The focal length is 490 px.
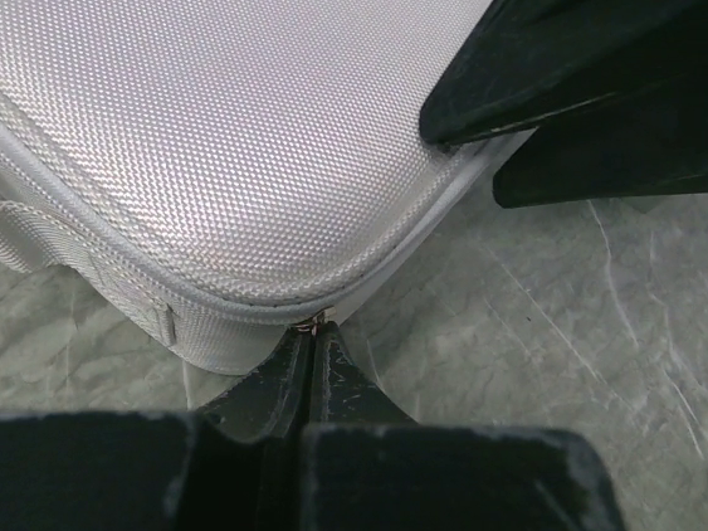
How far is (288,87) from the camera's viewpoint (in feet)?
0.440

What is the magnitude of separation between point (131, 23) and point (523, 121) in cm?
10.3

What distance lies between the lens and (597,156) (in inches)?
6.31

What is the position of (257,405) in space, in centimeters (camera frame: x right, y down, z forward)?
(-1.6, 2.4, 8.2)

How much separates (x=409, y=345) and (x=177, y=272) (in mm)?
130

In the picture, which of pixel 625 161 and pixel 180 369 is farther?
pixel 180 369

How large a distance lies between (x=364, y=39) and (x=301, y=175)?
6.0 cm

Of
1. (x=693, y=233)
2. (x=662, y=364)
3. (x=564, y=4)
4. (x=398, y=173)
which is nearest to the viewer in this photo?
(x=564, y=4)

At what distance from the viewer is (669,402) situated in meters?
0.240

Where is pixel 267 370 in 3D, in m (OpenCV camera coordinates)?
(-0.018, 0.022, 0.100)

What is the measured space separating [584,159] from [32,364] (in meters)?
0.204

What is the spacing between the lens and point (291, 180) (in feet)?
0.397

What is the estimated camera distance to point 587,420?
0.731ft

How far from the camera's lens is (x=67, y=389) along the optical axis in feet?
0.561

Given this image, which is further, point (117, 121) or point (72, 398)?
point (72, 398)

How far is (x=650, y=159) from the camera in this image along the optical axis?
151 mm

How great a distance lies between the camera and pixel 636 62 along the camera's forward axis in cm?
9.9

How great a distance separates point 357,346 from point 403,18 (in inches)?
4.95

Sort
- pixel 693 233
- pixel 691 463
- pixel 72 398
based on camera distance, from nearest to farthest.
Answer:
pixel 72 398, pixel 691 463, pixel 693 233

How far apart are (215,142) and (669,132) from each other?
0.131 metres

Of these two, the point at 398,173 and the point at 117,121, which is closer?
the point at 117,121

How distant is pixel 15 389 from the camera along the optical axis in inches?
6.55

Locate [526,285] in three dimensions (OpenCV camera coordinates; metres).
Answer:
(0.086, 0.010, 0.249)
